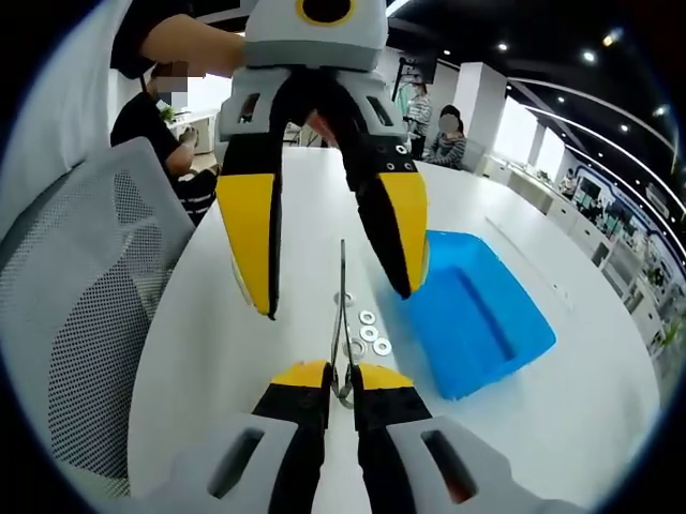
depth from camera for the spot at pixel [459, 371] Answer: The camera sees the spot at pixel [459, 371] at a depth of 13.0 cm.
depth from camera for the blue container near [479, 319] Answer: The camera sees the blue container near [479, 319] at a depth of 21.1 cm.
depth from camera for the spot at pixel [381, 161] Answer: The camera sees the spot at pixel [381, 161] at a depth of 8.5 cm.
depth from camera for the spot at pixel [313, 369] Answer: The camera sees the spot at pixel [313, 369] at a depth of 9.6 cm.
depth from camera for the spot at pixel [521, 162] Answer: The camera sees the spot at pixel [521, 162] at a depth of 391.3 cm.
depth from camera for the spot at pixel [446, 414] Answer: The camera sees the spot at pixel [446, 414] at a depth of 13.3 cm.
